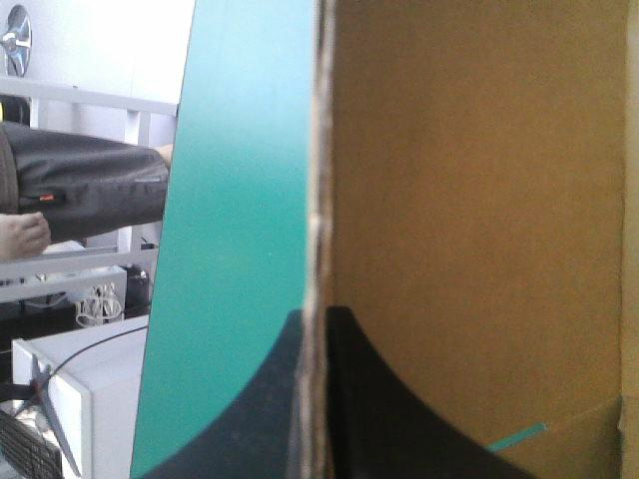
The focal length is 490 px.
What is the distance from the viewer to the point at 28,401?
0.986 meters

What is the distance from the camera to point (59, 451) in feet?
3.007

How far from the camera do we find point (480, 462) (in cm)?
5.9

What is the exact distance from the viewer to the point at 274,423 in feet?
0.233

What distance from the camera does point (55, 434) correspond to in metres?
0.923

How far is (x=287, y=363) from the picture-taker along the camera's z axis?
89 millimetres

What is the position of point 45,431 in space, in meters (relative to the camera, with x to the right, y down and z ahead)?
(-0.512, 0.412, 0.947)

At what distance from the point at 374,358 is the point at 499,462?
33mm

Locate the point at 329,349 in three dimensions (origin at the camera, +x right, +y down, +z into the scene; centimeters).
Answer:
(0.3, 2.7, 9.7)

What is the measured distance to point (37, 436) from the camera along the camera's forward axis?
3.175ft

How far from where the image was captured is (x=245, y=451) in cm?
6.4

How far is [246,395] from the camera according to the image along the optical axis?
3.15 inches

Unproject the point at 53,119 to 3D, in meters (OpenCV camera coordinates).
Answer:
(-0.926, -0.339, 1.762)
